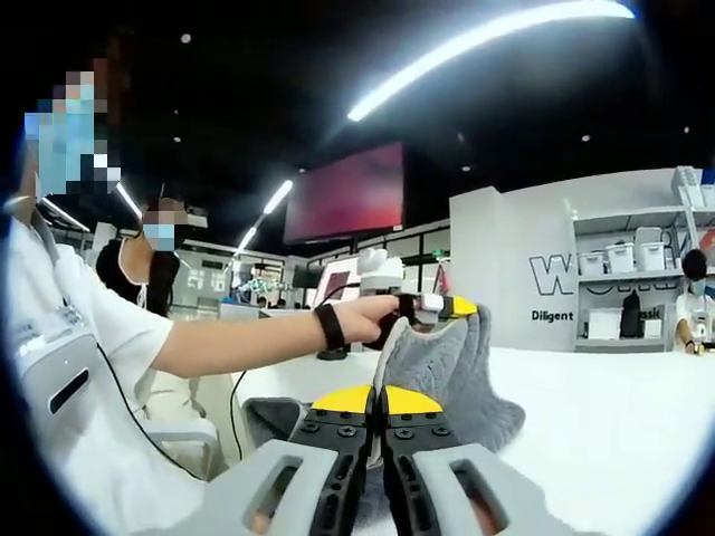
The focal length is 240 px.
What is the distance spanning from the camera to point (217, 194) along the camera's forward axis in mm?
3466

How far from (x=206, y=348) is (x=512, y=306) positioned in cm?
290.3

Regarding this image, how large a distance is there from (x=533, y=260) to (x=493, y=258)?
1.742 ft

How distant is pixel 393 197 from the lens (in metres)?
0.739

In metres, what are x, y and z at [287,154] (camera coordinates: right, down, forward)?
(-1.093, -1.657, 2.677)

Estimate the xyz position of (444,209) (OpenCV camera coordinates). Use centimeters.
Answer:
(121.0, -114.8, 361.3)

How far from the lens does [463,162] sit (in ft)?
7.983

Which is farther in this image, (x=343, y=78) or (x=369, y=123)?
(x=369, y=123)

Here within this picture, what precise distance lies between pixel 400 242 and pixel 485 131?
309.6cm

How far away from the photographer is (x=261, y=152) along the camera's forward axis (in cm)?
258.1

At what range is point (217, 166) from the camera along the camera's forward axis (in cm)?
270.2

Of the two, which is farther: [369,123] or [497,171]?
[497,171]

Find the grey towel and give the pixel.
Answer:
(453,374)

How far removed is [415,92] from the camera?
161.8 cm

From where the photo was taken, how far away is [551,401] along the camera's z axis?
0.311 meters

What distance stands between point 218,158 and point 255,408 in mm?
3573

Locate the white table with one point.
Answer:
(626, 424)

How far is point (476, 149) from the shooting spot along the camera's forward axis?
216.1cm

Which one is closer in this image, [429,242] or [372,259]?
[372,259]

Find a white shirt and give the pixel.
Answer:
[125, 335]
